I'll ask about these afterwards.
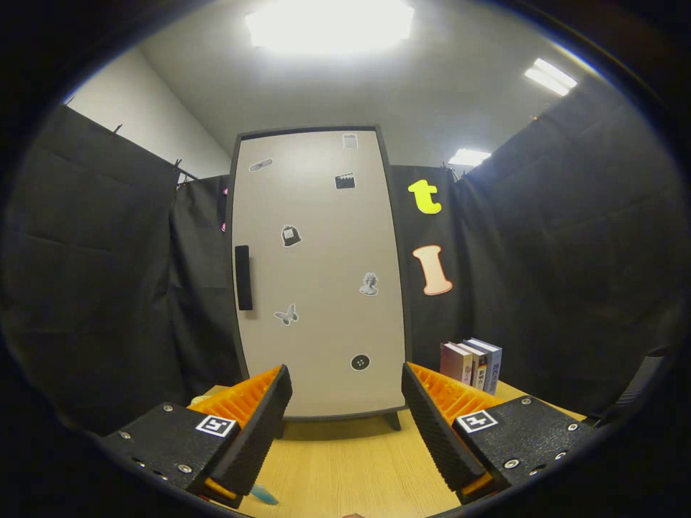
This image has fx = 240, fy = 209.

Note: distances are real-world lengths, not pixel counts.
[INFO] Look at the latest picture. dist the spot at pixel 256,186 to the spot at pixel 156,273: 84.3 centimetres
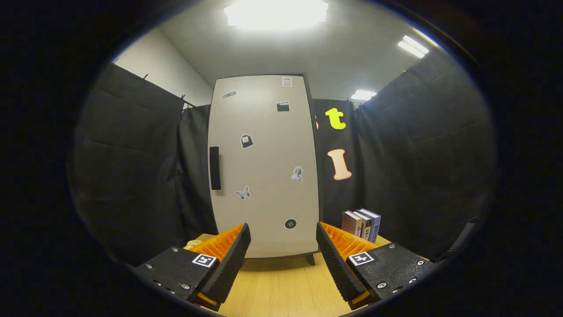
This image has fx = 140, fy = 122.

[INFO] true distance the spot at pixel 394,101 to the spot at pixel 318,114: 101.0 centimetres
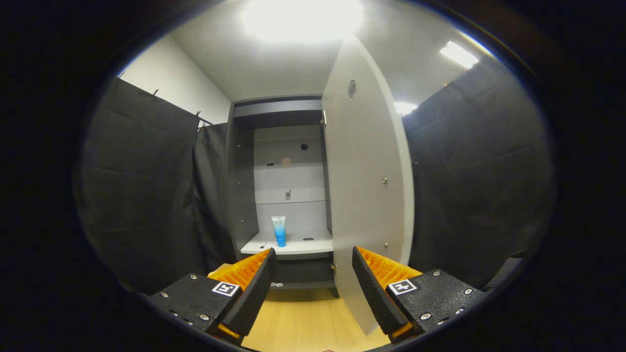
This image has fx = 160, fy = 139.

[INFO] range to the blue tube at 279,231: 53.8 centimetres
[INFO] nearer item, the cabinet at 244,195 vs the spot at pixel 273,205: The cabinet at 244,195
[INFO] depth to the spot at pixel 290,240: 61.4 centimetres
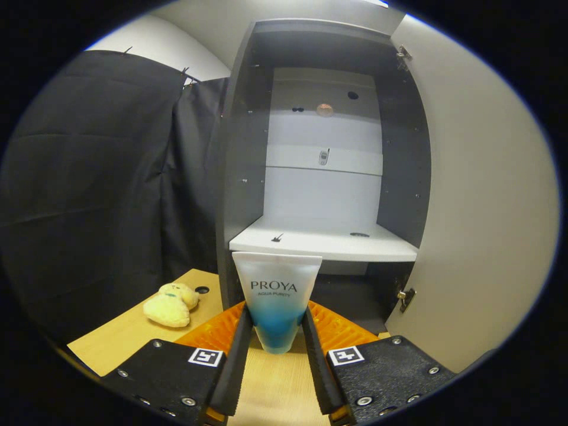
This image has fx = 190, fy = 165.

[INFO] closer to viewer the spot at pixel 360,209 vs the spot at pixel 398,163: The spot at pixel 398,163
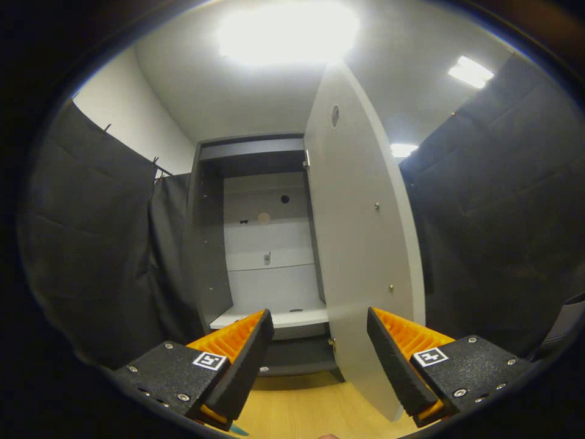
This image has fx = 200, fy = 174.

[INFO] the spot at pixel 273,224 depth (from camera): 28.1 centimetres
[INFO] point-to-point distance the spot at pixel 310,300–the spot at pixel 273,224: 13.0 centimetres
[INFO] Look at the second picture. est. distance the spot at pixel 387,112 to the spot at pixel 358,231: 135.7 centimetres
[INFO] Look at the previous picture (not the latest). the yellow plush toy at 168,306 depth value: 14.7 centimetres
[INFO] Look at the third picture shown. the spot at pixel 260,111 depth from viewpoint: 54.1 centimetres
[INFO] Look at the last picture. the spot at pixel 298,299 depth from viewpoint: 25.0 centimetres
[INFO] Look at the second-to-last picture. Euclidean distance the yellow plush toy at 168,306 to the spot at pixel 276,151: 21.7 centimetres
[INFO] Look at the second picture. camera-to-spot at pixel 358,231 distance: 57.9 centimetres
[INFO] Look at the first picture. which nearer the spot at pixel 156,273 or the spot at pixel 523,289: The spot at pixel 156,273
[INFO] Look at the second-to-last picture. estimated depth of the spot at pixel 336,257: 11.3 centimetres
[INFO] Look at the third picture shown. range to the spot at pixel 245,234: 56.6 centimetres
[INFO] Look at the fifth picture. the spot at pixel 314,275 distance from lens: 26.1 centimetres
